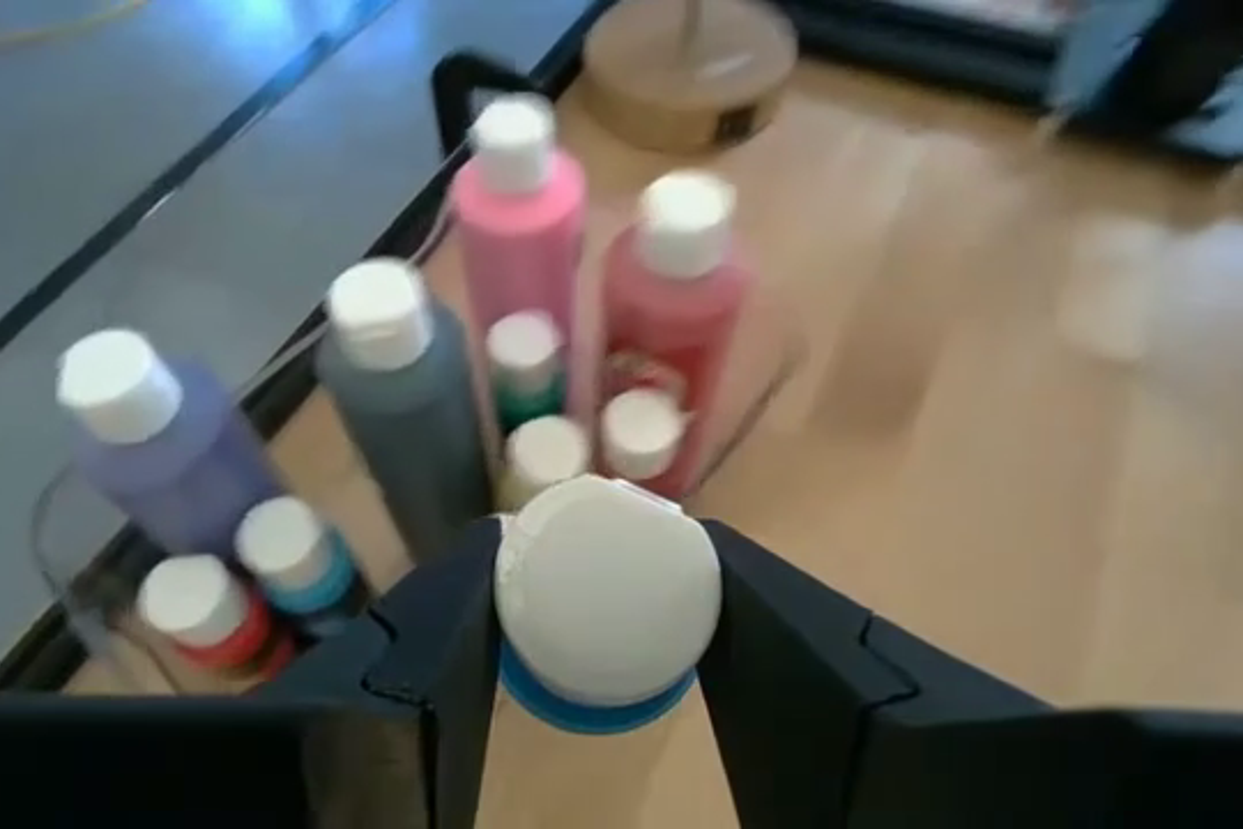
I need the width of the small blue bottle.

To grasp the small blue bottle, the gripper must open about 2.6cm.

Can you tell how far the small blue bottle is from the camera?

The small blue bottle has a depth from the camera of 8.5cm.

